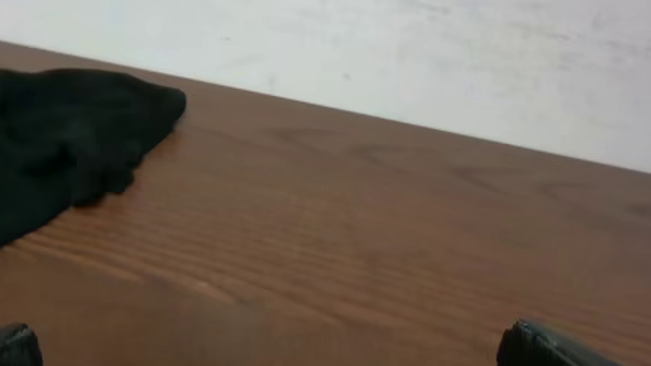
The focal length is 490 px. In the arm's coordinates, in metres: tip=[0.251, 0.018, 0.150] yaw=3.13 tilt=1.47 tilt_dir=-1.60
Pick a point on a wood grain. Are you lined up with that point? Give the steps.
Wood grain: pixel (273, 302)
Going straight down, the gripper lands: below the picture
Offset right in the picture ≈ 0.032 m
Offset up in the picture ≈ 0.171 m
Picture right, in the arm's axes = (cos(yaw), sin(yaw)) = (cos(3.13), sin(3.13)) = (-1.000, 0.012)
Picture up, in the arm's axes = (-sin(yaw), cos(yaw)) = (-0.012, -1.000)
Move = offset right × picture right + offset up × picture up = 0.032 × (-1.000, 0.012) + 0.171 × (-0.012, -1.000) = (-0.034, -0.171) m
New position = tip + move = (0.251, 0.018) + (-0.034, -0.171) = (0.217, -0.153) m
Distance to move = √((-0.034)² + (-0.171)²) = 0.174 m
Lined up (within 0.02 m)? 0.174 ≥ 0.02, so no
